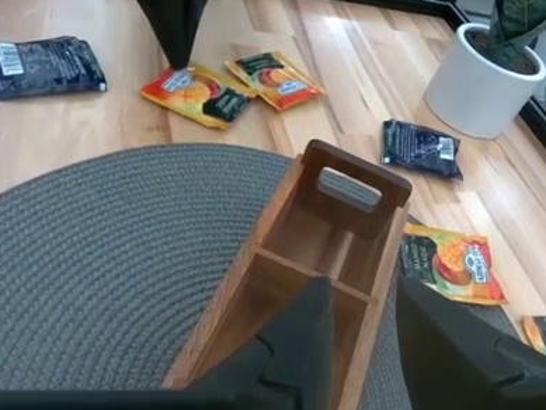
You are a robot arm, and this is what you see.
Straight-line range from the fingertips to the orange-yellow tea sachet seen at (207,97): 30.8 centimeters.
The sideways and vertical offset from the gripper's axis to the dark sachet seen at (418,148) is 7.1 centimeters right and 2.8 centimeters down.
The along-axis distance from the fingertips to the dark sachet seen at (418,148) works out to 30.9 centimeters.
